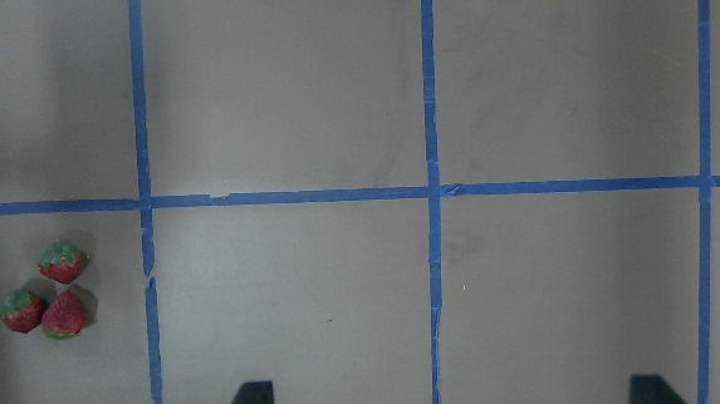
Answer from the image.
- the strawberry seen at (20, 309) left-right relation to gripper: Left
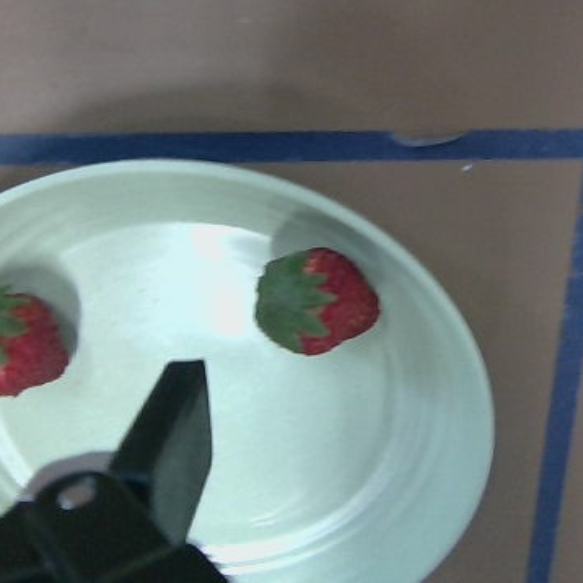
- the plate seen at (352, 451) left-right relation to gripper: Left
